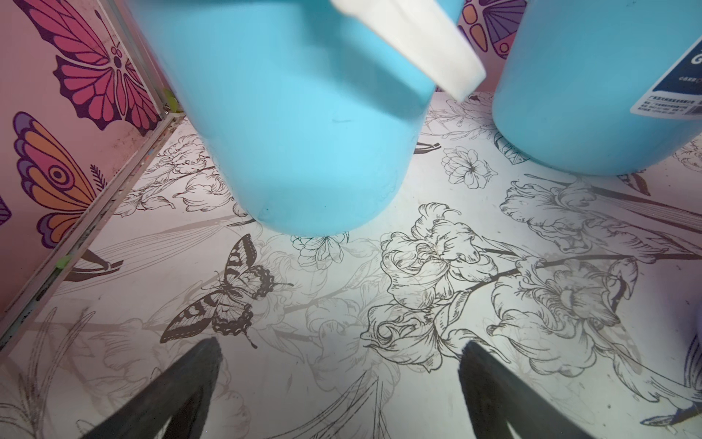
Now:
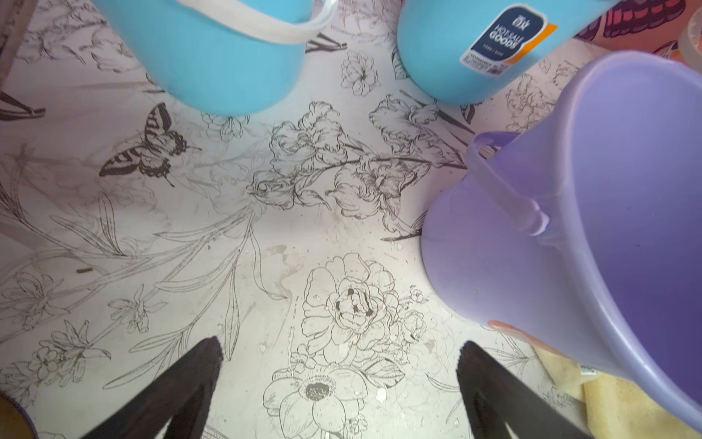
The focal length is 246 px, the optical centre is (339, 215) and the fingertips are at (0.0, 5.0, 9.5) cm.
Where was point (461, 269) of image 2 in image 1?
out of view
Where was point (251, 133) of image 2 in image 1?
[354, 253]
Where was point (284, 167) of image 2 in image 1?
[410, 295]
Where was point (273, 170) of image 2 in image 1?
[395, 302]
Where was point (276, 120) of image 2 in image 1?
[383, 232]
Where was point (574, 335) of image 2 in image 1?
out of view
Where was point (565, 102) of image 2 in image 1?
out of view
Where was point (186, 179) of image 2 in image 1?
[273, 332]
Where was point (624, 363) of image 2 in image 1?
out of view
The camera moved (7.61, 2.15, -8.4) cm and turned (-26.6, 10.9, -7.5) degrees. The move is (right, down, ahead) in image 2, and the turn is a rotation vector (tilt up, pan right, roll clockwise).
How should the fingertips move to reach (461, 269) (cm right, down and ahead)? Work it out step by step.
In image 1: out of view, so can't triangulate
Estimated depth ≈ 21.8 cm
Right of the camera ≈ 10.9 cm
Down from the camera ≈ 4.5 cm
From the fingertips = (right, down, depth) - fingertips = (10.9, 4.5, 21.8) - (0.0, 5.0, 9.5) = (10.9, -0.5, 12.3) cm
Would closing now pinch that exact spot? no
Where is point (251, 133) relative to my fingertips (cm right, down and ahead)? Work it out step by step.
In image 1: (354, 253)
Lens distortion: small
Corrected for the turn = (354, 253) rotated by (26.6, -10.9, 7.5) degrees = (308, 134)
Parallax in x = 308 - 251 = 57 px
Pixels from centre = 308 - 339 = -31 px
Depth = (focal length · move right - pixels from centre · move ahead) / parallax = (246 · 7.61 - (-31) · (-8.4)) / 57 = (1872.06 - 260.4) / 57 = 1611.66 / 57 = 28.3 cm
Right of the camera ≈ -10.0 cm
Down from the camera ≈ -8.8 cm
From the fingertips = (right, down, depth) - fingertips = (-10.0, -8.8, 28.3) - (0.0, 5.0, 9.5) = (-10.0, -13.8, 18.8) cm
Would closing now pinch that exact spot? no
